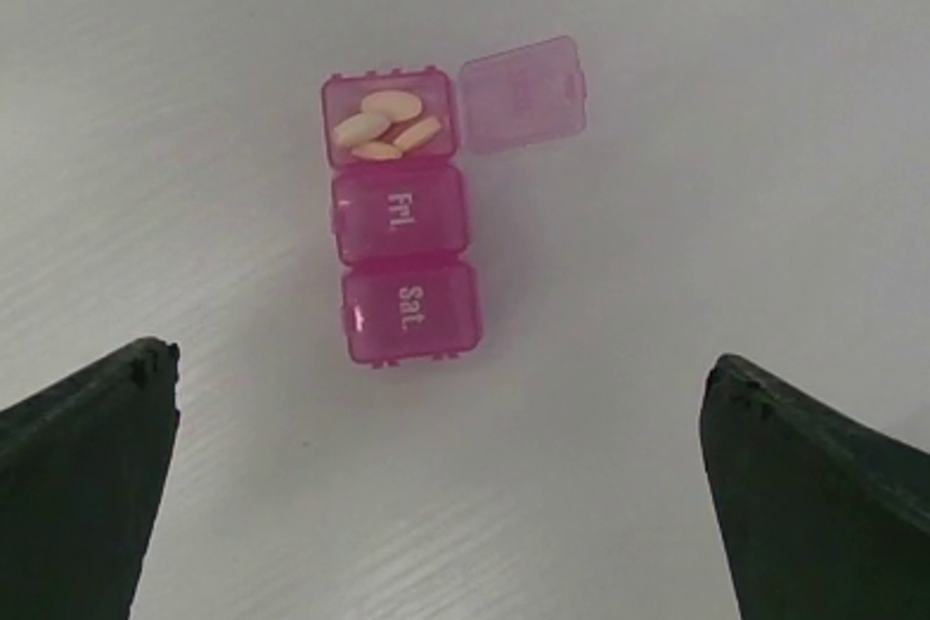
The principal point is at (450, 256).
> Suppose the camera sits at the origin with axes x right, y up, z forward. Where, in cm, is the lid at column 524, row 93?
(2.1, 4.6, 26.2)
